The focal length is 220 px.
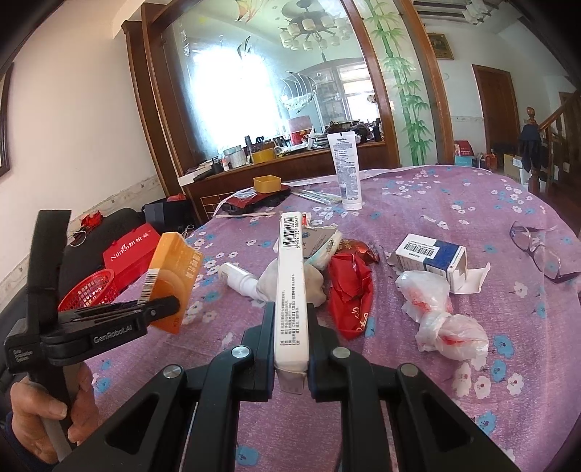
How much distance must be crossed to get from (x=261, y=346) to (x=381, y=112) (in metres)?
0.924

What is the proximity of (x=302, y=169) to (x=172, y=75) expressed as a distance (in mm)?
1255

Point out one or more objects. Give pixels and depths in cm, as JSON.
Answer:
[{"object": "white spray bottle", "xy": [236, 276], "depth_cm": 27.8}, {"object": "opened blue-white carton", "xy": [432, 258], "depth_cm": 18.8}, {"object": "white lotion tube", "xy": [347, 171], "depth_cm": 40.8}, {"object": "long white box", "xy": [291, 276], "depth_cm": 11.2}, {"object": "crumpled red wrapper", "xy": [350, 291], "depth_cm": 20.6}]

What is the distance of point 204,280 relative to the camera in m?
0.345

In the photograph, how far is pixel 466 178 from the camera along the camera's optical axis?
1.476 feet

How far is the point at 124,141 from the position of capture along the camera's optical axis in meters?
1.241

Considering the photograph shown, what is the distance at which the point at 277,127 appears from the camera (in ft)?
3.471

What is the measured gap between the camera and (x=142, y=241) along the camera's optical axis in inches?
38.37

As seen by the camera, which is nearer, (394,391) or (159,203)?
(394,391)

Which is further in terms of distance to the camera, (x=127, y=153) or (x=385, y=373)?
(x=127, y=153)

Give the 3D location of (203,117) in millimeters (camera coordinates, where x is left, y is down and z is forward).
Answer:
(548, -886, 1212)

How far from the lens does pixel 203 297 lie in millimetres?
301

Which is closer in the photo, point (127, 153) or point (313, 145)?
point (313, 145)

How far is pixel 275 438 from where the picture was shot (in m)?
0.118

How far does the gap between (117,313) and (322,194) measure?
0.535 m

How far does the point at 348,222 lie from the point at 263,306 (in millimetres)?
223

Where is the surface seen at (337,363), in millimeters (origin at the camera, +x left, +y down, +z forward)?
(-18, 41, 72)

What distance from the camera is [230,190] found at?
1137 mm
